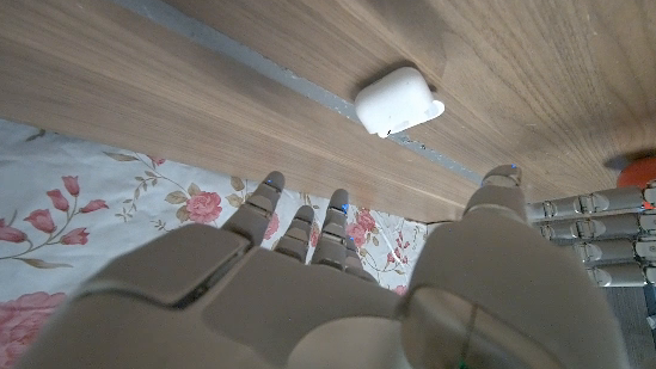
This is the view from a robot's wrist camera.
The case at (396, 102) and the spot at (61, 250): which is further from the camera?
The spot at (61, 250)

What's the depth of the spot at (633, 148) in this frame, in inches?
10.4 in

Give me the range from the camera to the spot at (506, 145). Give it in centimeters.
28.0 cm

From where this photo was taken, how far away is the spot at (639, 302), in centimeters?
113.0 cm

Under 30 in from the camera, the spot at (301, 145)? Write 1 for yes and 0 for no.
1

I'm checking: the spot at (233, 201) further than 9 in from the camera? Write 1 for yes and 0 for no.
1

